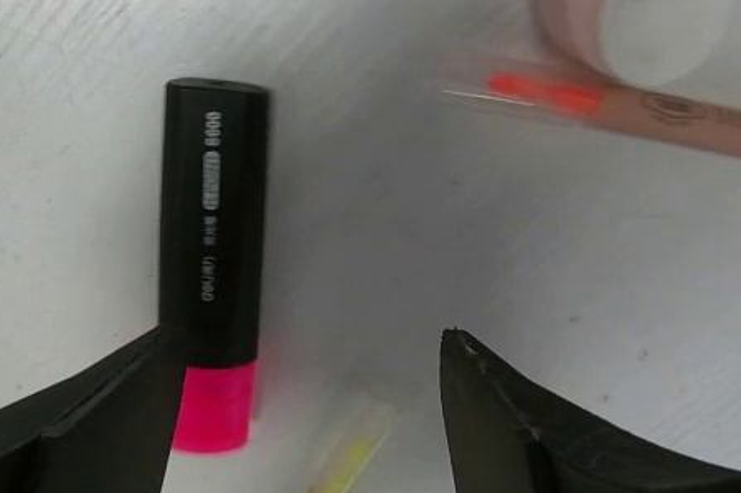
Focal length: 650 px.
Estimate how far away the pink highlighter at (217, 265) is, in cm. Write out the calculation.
Physical size ~ 2.6 cm
Edges: (160, 263), (262, 268)
Size in the image = sqrt((262 - 160)**2 + (268 - 263)**2) = 102 px
Depth = focal length * physical size / size in the image = 650 * 2.6 / 102 = 16.6 cm
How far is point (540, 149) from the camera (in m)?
0.166
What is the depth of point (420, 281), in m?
0.183
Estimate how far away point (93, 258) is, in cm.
17.4
